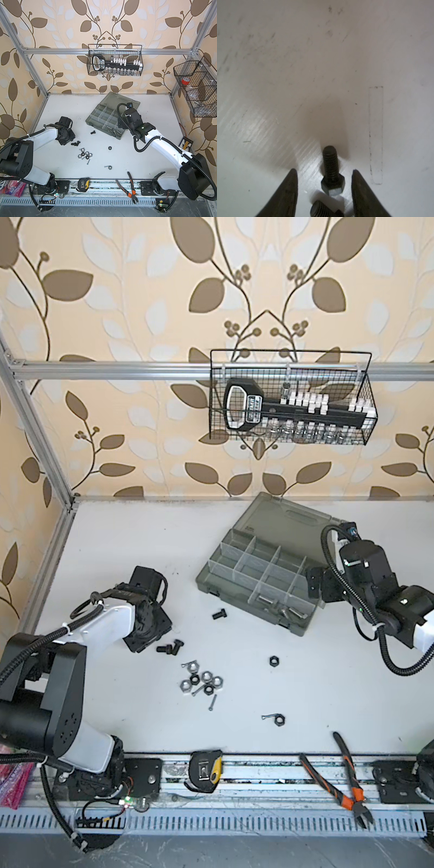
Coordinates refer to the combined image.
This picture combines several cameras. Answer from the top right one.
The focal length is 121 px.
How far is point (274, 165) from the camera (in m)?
0.099
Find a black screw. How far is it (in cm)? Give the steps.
Pixel: (331, 169)
Edges: (332, 196), (334, 147)
Size in pixels = √((334 - 332)² + (196 - 147)²) = 49 px
True size ≈ 3.8 cm
Distance = focal length · true size / size in pixels = 121 · 3.8 / 49 = 9.4 cm
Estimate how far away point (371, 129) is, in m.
0.103
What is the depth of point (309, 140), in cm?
9.8
